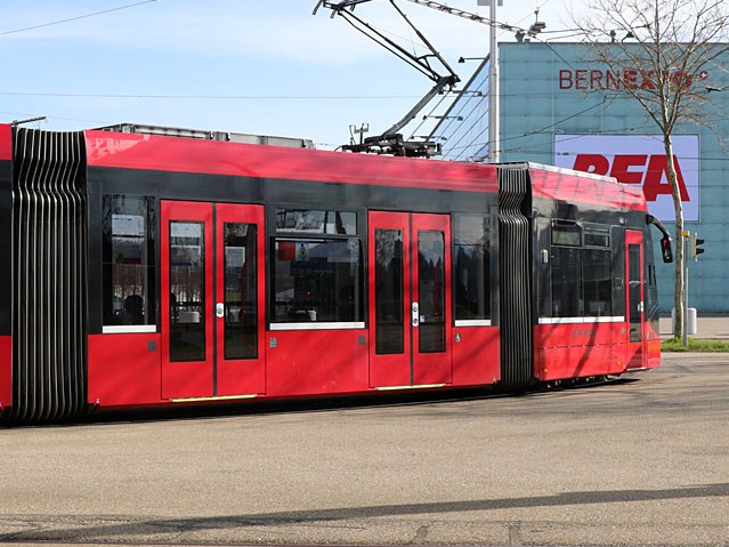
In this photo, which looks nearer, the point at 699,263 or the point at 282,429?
the point at 282,429

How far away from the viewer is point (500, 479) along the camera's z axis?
9282 millimetres

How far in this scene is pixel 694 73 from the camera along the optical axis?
107 ft

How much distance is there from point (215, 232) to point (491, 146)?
1789 cm

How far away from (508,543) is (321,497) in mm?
1824

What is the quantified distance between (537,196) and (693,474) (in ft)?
27.3

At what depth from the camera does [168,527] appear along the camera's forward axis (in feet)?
23.9

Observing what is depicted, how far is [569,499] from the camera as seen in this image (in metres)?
8.39

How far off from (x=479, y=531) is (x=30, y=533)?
8.82 ft

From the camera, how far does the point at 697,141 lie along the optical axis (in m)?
70.9

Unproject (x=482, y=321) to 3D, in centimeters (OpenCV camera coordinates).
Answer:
(160, 65, 1646)

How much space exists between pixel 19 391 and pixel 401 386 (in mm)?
5066

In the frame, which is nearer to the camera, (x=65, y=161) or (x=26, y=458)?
(x=26, y=458)

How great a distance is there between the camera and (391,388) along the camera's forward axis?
15375 mm

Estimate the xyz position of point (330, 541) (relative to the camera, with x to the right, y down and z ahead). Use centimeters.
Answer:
(-20, 155, 692)

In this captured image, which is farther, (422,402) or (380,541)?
(422,402)

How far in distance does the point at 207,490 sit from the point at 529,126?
206 feet

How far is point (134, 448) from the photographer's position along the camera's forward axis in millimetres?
11022

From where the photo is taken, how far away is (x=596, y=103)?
6922 centimetres

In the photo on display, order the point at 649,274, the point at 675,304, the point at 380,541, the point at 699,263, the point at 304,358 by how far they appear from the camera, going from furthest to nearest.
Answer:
the point at 699,263, the point at 675,304, the point at 649,274, the point at 304,358, the point at 380,541

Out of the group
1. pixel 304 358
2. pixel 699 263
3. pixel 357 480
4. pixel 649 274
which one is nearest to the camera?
pixel 357 480

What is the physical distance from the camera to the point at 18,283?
12.6 m

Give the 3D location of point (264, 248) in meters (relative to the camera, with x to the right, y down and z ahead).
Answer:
(-1.20, -0.30, 14.26)
